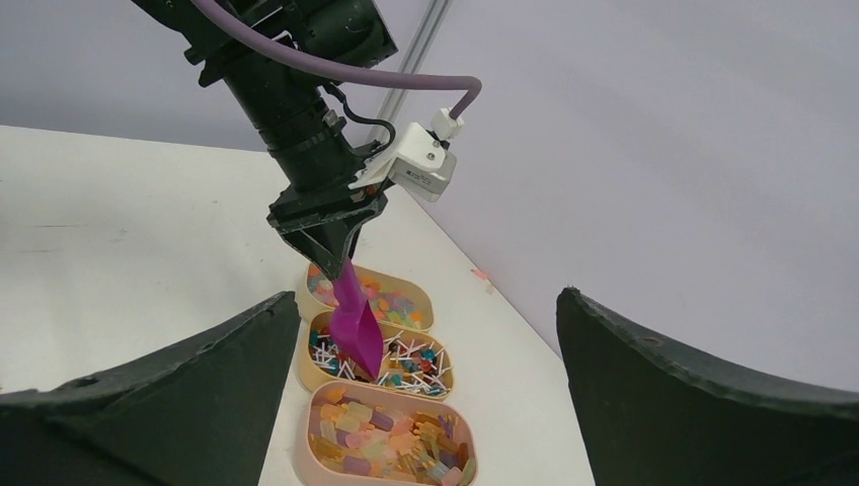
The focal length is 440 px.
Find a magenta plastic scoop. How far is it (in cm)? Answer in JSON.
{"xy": [353, 324], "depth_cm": 47.0}
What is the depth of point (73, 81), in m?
0.636
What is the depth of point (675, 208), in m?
0.636
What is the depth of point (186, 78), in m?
0.729
